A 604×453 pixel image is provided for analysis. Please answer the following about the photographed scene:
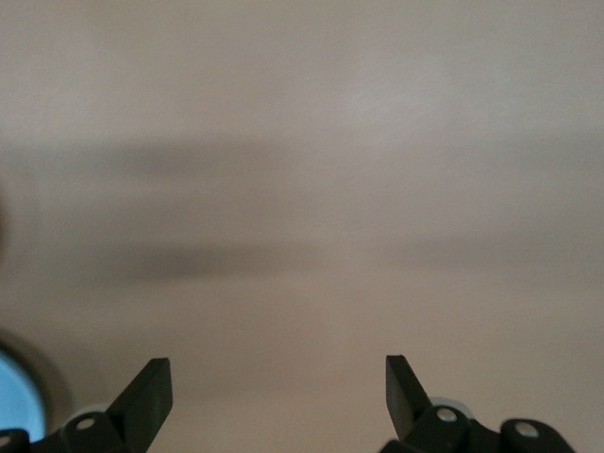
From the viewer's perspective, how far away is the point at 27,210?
0.332 metres

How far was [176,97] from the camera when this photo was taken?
12.35 inches

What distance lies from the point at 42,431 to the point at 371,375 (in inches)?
13.53

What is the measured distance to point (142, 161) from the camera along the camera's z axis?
32.6 centimetres

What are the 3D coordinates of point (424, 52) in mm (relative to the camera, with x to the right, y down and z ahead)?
(104, -152, 313)

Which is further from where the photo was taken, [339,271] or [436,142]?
[339,271]

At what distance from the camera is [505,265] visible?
366mm

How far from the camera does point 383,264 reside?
36.1cm

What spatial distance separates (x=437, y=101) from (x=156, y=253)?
0.968 feet

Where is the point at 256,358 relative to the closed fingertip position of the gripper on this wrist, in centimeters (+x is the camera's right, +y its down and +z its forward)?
(-3.9, 7.6, 21.7)

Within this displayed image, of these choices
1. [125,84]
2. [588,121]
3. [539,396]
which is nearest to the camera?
[125,84]

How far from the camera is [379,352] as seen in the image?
0.385 m

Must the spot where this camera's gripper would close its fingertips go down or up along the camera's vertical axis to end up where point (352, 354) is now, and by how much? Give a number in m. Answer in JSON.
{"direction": "down", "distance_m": 0.074}

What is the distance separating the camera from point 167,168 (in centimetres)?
32.9

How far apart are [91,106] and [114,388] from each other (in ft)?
0.932

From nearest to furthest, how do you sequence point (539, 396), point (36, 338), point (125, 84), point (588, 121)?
point (125, 84) → point (588, 121) → point (36, 338) → point (539, 396)

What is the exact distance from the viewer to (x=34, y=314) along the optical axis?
358 mm

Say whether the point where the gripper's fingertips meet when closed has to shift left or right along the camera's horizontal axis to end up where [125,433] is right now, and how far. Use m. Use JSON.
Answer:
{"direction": "left", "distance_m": 0.044}

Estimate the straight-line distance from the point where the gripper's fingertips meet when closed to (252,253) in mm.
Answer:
196

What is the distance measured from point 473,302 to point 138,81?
1.249 feet

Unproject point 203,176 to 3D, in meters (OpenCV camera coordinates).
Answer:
(-0.092, -0.047, 0.332)

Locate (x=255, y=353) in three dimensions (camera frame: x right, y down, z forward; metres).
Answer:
(-0.051, 0.131, 0.380)

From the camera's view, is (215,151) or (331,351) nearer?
(215,151)

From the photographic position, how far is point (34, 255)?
34.3 cm

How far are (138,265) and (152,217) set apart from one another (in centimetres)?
5.1

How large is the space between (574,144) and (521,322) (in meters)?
0.185

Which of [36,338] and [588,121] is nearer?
[588,121]
